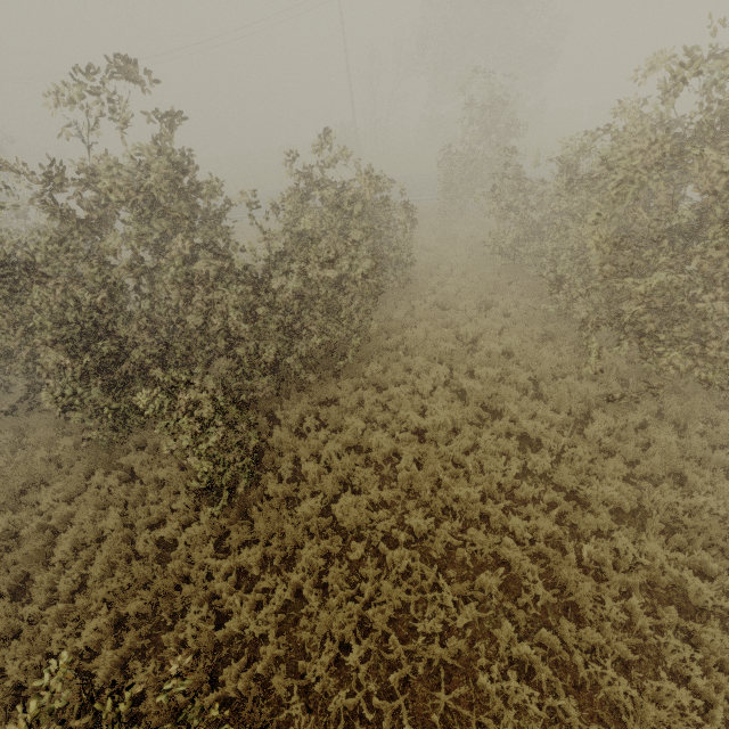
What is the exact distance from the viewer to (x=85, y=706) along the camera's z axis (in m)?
2.82

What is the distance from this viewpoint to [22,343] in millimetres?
9891

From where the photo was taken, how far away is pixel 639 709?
464 centimetres

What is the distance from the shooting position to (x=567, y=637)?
532 cm

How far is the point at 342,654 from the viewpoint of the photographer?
568cm

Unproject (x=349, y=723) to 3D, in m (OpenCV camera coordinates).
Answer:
(-0.22, 5.08, 5.16)

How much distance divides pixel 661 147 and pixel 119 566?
12397mm

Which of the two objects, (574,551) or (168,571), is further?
(168,571)

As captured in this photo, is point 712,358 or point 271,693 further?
point 712,358

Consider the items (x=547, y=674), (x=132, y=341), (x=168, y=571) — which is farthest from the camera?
(x=132, y=341)

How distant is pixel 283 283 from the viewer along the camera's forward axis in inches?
371

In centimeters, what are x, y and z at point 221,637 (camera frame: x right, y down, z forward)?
(-238, 454, 606)

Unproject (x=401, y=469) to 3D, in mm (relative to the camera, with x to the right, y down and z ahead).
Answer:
(828, 2355, 8148)

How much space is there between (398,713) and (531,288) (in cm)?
1187

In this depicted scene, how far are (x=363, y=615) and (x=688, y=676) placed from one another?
463cm

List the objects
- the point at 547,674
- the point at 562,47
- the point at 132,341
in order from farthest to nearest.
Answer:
the point at 562,47 → the point at 132,341 → the point at 547,674

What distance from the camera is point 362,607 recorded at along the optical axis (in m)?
6.25

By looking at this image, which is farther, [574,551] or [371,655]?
[574,551]

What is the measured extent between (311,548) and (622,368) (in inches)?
335

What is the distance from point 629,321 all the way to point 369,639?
25.9 ft
